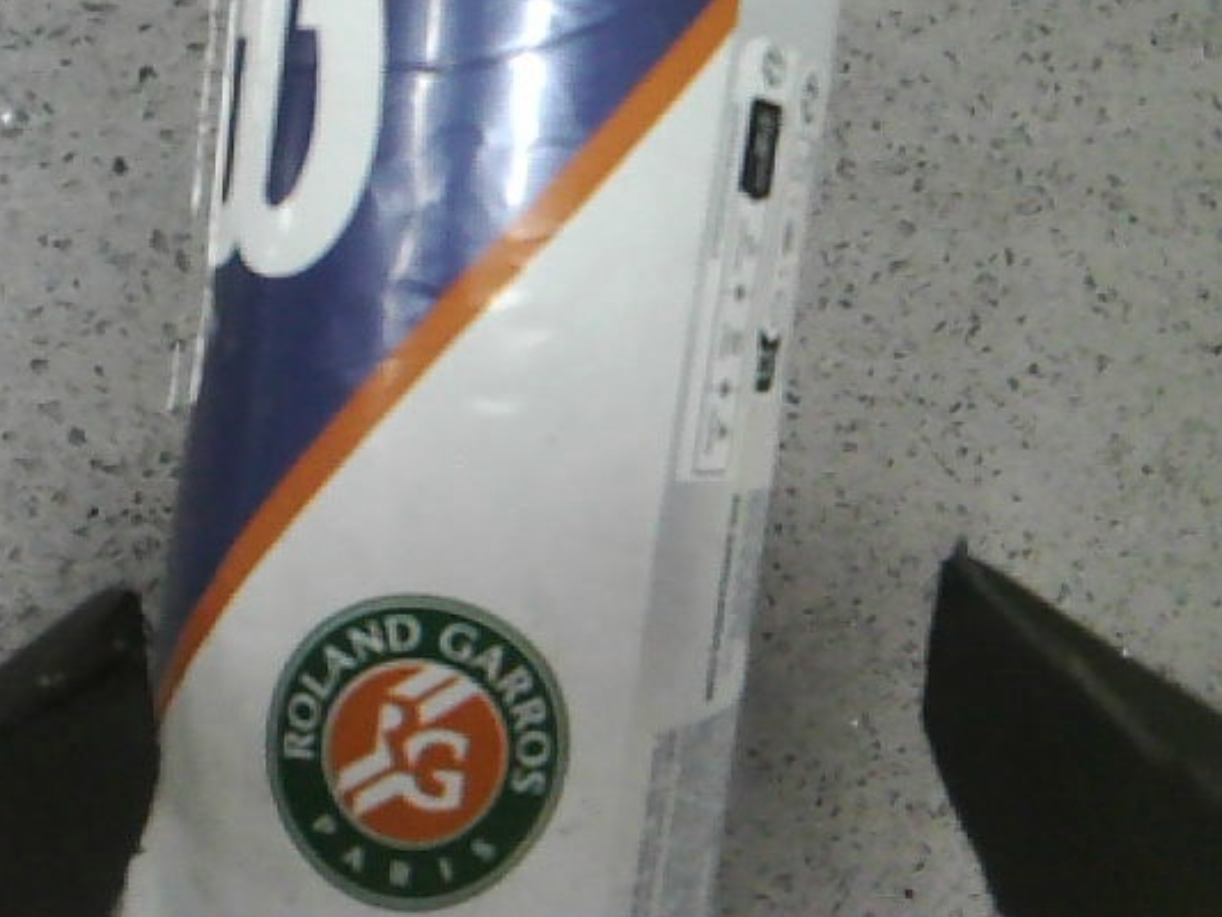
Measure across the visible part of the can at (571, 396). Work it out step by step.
True span ≈ 5.3 cm
Opposite edges: (208, 353), (777, 421)
Span in pixels = sqrt((777 - 208)^2 + (421 - 353)^2) = 573 px
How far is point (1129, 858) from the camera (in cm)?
8.1
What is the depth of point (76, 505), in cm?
16.2
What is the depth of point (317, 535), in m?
0.095
